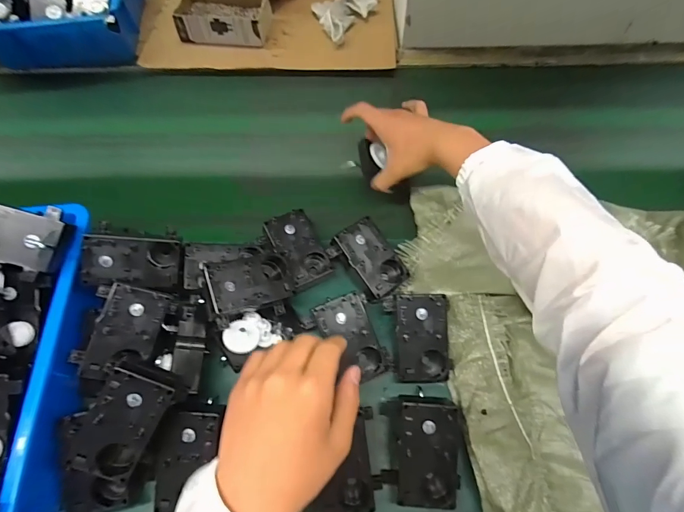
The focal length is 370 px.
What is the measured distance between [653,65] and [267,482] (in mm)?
1060

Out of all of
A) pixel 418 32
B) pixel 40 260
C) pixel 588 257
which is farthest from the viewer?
pixel 418 32

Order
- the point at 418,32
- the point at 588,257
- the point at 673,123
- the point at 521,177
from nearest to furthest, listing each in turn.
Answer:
the point at 588,257 → the point at 521,177 → the point at 673,123 → the point at 418,32

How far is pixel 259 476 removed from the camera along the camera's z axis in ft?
0.789

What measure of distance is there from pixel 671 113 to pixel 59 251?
1.242 m

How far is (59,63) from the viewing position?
2.483ft

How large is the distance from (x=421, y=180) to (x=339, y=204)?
13.8cm

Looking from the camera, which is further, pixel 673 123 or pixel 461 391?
pixel 673 123

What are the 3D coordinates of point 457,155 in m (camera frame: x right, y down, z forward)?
(0.132, -0.115, 0.420)

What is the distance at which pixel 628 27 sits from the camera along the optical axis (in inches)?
29.01

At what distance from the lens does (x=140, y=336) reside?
0.401m

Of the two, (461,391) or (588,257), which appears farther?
(461,391)

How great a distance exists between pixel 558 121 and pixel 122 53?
3.255ft

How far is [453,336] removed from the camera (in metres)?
0.468

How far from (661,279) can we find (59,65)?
1.041m

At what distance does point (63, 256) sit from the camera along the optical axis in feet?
1.380

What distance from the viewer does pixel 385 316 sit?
1.604ft

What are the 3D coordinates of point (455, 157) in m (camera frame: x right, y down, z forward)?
(0.130, -0.113, 0.421)

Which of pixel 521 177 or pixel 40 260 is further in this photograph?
pixel 40 260

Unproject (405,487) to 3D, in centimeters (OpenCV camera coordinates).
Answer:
(6.4, 23.3, 37.4)

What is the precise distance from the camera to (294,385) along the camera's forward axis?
0.841 feet

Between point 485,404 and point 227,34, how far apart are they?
80.8cm

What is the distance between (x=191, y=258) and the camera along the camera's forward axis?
45.2 centimetres
